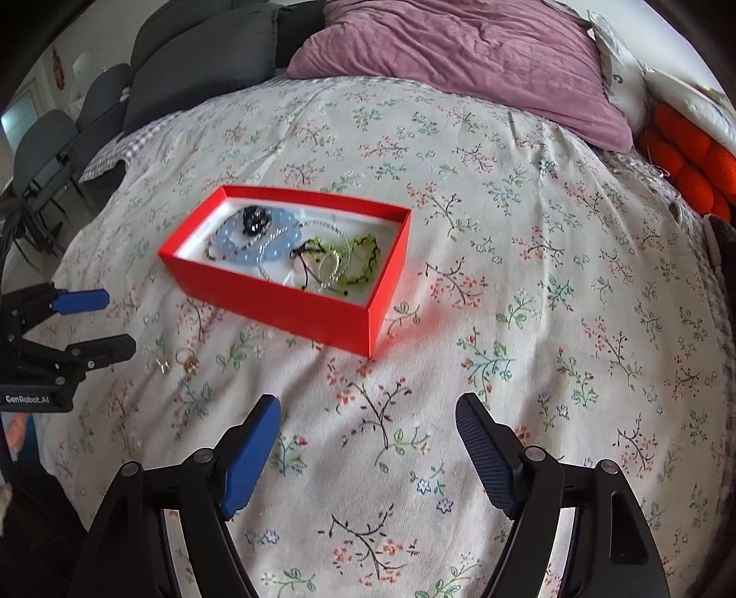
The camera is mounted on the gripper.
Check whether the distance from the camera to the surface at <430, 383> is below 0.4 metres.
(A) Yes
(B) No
A
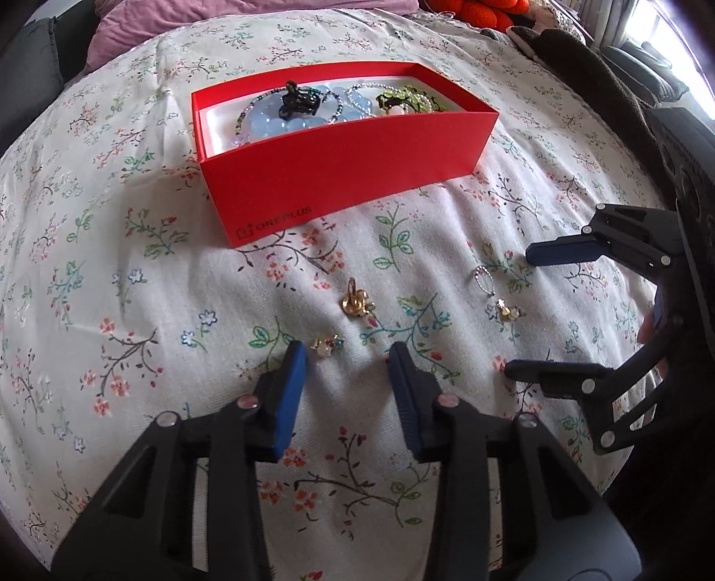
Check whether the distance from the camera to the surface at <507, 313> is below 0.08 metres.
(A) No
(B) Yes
A
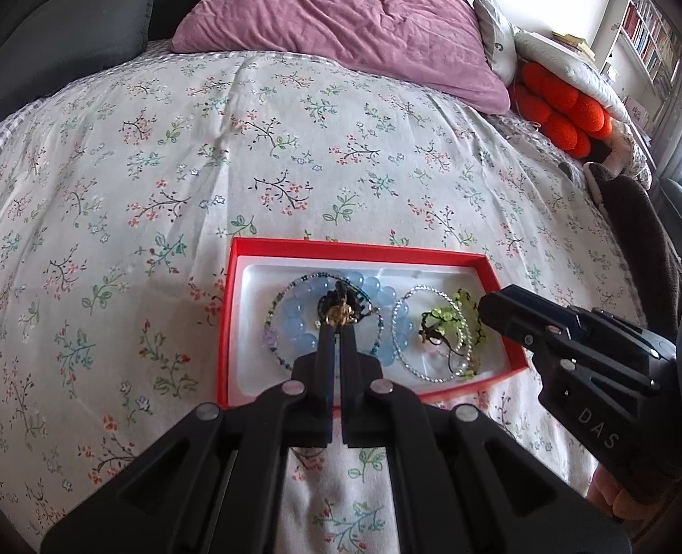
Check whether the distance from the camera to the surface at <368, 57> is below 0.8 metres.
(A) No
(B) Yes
B
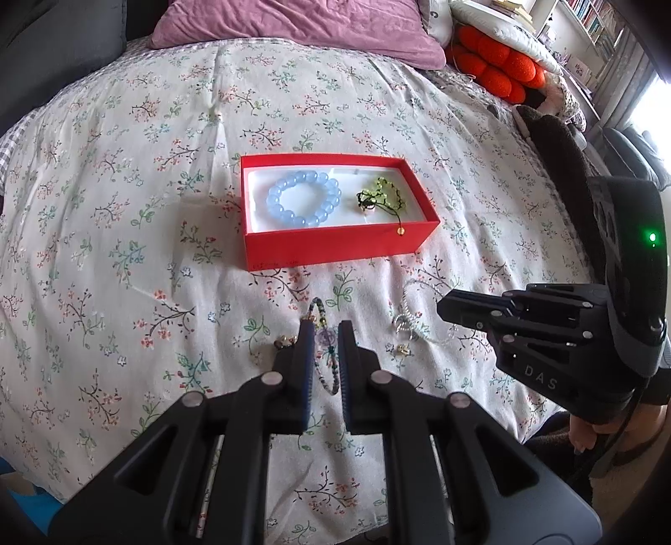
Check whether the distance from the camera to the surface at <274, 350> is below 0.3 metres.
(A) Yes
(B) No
A
